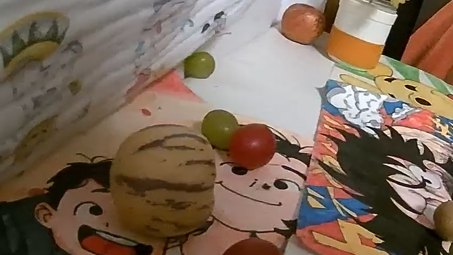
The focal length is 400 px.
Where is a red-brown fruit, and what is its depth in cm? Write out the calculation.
Location: (302, 23)
Opposite edges: (282, 14), (321, 33)
Size in the image = sqrt((321 - 282)^2 + (33 - 14)^2) = 43 px
Physical size ≈ 6.2 cm
Depth = focal length * physical size / size in the image = 400 * 6.2 / 43 = 57.7 cm
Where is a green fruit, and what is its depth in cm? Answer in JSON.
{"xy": [218, 128], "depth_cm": 25.6}
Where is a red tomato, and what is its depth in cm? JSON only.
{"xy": [252, 146], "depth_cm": 24.4}
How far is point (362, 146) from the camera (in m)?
0.329
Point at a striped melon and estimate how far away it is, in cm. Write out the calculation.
Location: (163, 181)
Opposite edges: (158, 240), (165, 124)
Size in the image = sqrt((165 - 158)^2 + (240 - 124)^2) = 116 px
Physical size ≈ 5.1 cm
Depth = focal length * physical size / size in the image = 400 * 5.1 / 116 = 17.6 cm
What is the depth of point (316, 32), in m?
0.545
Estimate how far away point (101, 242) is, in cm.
17.0
